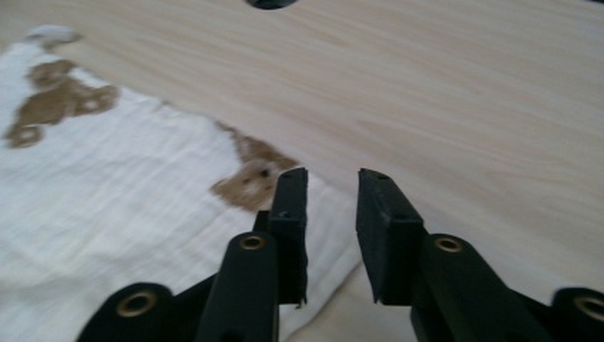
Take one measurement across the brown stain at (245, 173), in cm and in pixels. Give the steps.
Physical size: about 4.1 cm
Endpoints: (231, 204), (260, 141)
Size in pixels = sqrt((260 - 231)^2 + (204 - 141)^2) = 69 px
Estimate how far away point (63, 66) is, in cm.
22.9
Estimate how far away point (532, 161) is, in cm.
15.9
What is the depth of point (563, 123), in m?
0.167
